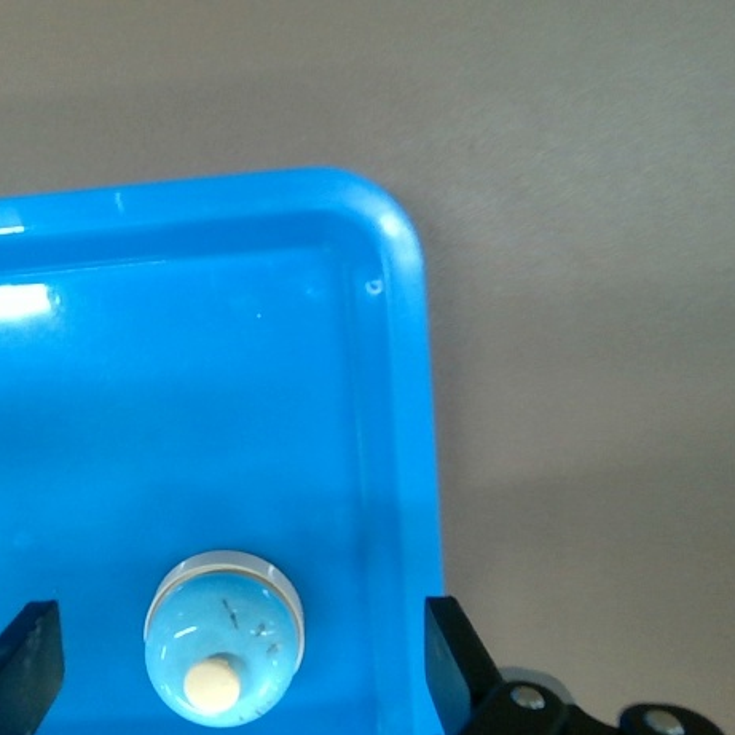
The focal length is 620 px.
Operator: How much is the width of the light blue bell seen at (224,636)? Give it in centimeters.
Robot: roughly 6.1 cm
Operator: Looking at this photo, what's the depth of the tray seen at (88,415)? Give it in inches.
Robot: roughly 9.6 in
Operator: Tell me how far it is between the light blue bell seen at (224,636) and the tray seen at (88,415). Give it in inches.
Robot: roughly 3.9 in
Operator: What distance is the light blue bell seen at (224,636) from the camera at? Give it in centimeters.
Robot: roughly 21.9 cm
